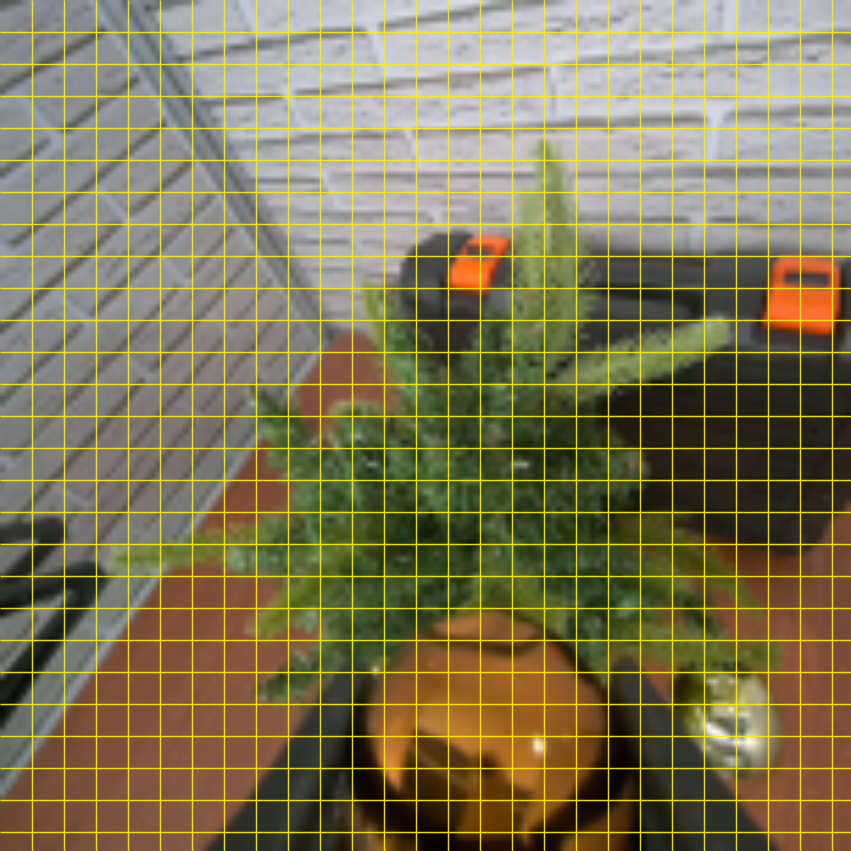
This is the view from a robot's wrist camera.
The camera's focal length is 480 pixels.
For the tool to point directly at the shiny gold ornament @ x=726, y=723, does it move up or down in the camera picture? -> Down.
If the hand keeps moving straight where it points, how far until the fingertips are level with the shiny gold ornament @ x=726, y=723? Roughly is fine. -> 89 mm.
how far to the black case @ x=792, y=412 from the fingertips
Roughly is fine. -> 303 mm.
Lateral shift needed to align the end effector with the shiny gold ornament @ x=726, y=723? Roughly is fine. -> Right 117 mm.
